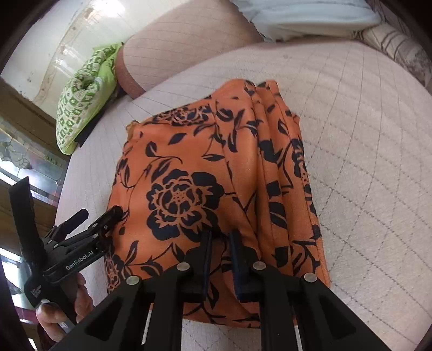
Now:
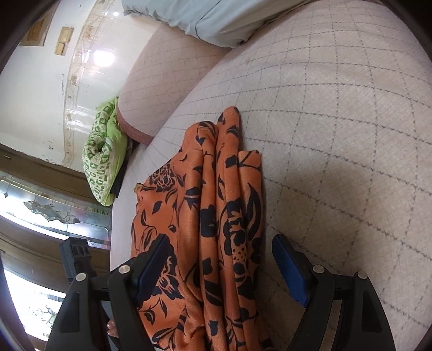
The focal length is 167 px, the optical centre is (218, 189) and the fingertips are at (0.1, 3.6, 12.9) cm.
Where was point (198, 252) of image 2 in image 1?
[257, 177]
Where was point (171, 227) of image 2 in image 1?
[208, 156]
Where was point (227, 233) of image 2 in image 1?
[295, 160]
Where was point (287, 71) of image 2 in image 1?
[325, 78]
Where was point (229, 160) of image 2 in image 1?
[287, 112]
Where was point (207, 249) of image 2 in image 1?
[274, 173]
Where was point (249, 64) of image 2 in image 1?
[287, 59]
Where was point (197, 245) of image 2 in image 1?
[256, 171]
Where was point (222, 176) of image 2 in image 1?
[283, 120]
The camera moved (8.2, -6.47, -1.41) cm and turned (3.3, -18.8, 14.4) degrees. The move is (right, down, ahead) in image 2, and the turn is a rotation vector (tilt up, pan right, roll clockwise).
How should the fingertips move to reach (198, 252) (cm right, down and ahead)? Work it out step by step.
Same point in image 1: (257, 177)
Lens distortion: small
Corrected for the turn = (257, 177) rotated by (-3.3, 18.8, -14.4) degrees = (317, 167)
Disparity in x = 317 - 198 = 119 px
Pixels from centre = 317 - 218 = 99 px
Depth = (focal length · move right - pixels from centre · move ahead) / disparity = (167 · 8.2 - 99 · (-1.41)) / 119 = (1369.4 - (-139.59)) / 119 = 1508.99 / 119 = 12.7 cm
Right of the camera ≈ -1.6 cm
Down from the camera ≈ 5.1 cm
From the fingertips = (right, down, depth) - fingertips = (-1.6, 5.1, 12.7) - (0.1, 3.6, 12.9) = (-1.7, 1.5, -0.2) cm
If I closed now, would that point be between the fingertips? maybe
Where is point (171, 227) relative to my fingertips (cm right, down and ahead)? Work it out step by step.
Same point in image 1: (208, 156)
Lens distortion: small
Corrected for the turn = (208, 156) rotated by (-3.3, 18.8, -14.4) degrees = (256, 162)
Disparity in x = 256 - 171 = 85 px
Pixels from centre = 256 - 218 = 38 px
Depth = (focal length · move right - pixels from centre · move ahead) / disparity = (167 · 8.2 - 38 · (-1.41)) / 85 = (1369.4 - (-53.58)) / 85 = 1422.98 / 85 = 16.7 cm
Right of the camera ≈ -4.9 cm
Down from the camera ≈ 4.0 cm
From the fingertips = (right, down, depth) - fingertips = (-4.9, 4.0, 16.7) - (0.1, 3.6, 12.9) = (-5.0, 0.4, 3.8) cm
If I closed now, would that point be between the fingertips? no
